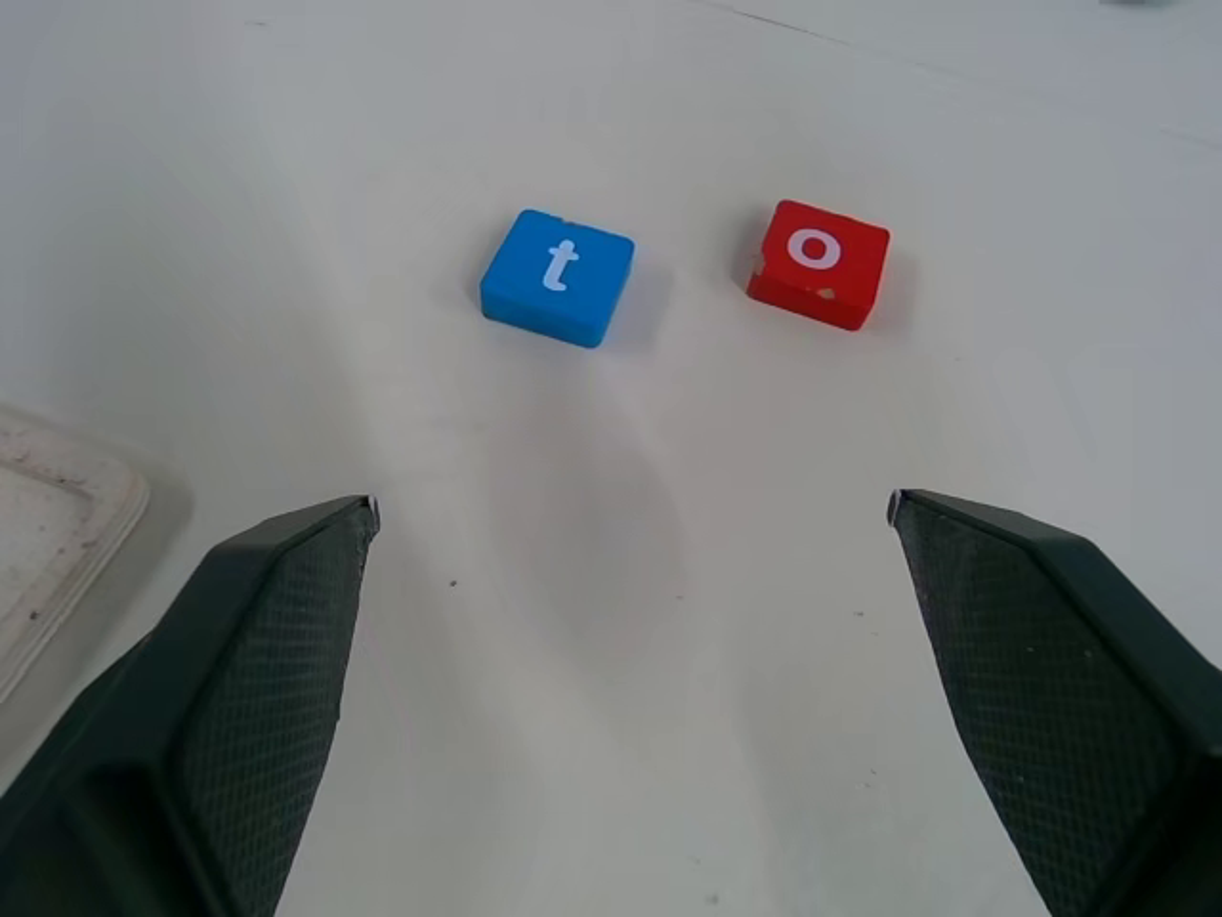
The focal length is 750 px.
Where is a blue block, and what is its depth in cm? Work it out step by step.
Location: (554, 281)
Opposite edges: (494, 259), (619, 296)
Size in the image = sqrt((619 - 494)^2 + (296 - 259)^2) = 130 px
Actual size ≈ 3.2 cm
Depth = focal length * actual size / size in the image = 750 * 3.2 / 130 = 18.5 cm
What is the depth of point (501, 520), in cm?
16.1
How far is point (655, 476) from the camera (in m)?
0.167
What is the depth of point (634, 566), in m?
0.156
